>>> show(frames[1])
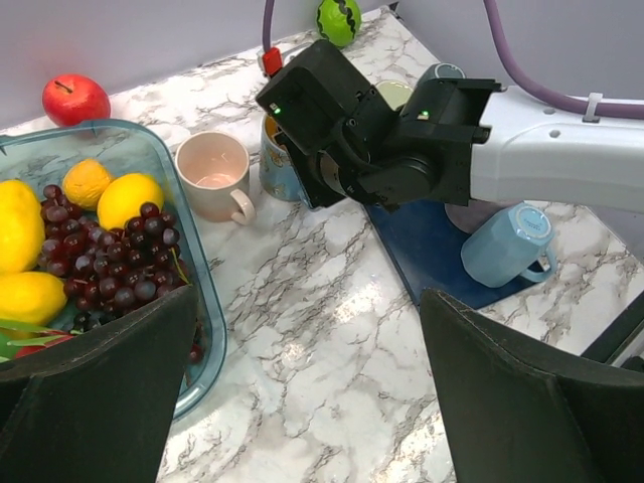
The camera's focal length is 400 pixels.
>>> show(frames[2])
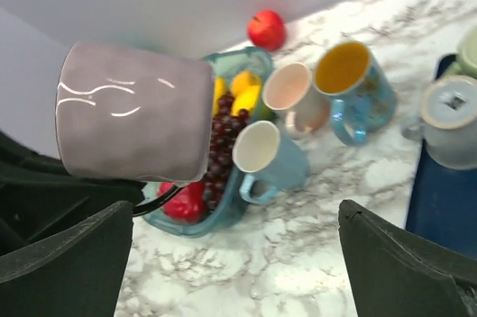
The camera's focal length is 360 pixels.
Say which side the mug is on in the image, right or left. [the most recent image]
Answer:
Right
